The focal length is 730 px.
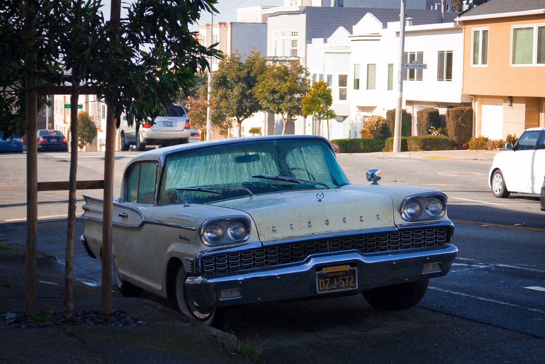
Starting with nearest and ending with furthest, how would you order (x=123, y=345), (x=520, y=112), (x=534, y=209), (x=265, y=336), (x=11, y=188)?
(x=123, y=345) → (x=265, y=336) → (x=534, y=209) → (x=11, y=188) → (x=520, y=112)

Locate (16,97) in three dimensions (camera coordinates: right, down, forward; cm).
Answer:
(-251, -83, 716)

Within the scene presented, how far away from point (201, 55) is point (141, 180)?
1.59 metres

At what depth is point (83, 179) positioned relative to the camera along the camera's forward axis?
22.9m

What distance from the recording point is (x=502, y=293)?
7.36 m

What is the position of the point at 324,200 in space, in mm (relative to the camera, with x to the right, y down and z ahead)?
(421, 153, 5914)

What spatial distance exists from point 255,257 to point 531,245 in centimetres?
631

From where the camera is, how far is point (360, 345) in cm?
569

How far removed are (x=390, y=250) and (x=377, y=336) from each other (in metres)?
0.71

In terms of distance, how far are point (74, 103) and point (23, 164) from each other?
22.3 m

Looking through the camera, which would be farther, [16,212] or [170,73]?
[16,212]

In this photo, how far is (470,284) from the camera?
784 centimetres

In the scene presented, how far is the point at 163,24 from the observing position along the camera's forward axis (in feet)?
20.0

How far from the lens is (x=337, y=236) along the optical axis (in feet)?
18.7

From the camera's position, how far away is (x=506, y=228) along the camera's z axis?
489 inches

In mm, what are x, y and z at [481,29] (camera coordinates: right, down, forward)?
(11064, -8061, 38625)

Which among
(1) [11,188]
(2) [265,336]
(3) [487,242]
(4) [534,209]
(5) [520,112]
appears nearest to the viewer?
(2) [265,336]

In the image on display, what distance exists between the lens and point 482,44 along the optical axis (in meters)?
38.6

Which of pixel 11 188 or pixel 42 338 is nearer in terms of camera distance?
pixel 42 338

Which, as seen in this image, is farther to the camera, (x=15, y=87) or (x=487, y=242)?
(x=487, y=242)

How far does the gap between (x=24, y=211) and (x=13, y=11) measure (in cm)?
1160

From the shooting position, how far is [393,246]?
6.04 metres

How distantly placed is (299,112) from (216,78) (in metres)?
7.74
